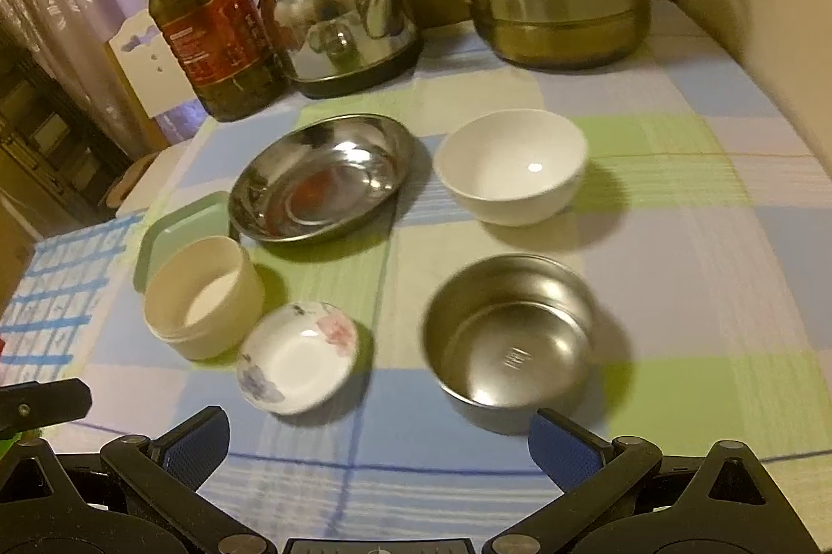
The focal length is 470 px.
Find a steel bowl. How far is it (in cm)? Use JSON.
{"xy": [509, 332], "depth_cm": 32.6}
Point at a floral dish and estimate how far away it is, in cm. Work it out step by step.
Pixel: (301, 354)
Opposite edges: (257, 407), (339, 308)
Apparent span = √((339 - 257)² + (407 - 308)²) = 129 px
Actual span ≈ 10.3 cm
Depth = focal length × actual span / apparent span = 470 × 10.3 / 129 = 37.5 cm
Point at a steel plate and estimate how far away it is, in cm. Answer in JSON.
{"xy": [321, 176], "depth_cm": 51.8}
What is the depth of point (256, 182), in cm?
52.6
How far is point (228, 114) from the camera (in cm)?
70.8
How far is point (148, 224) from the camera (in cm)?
60.9
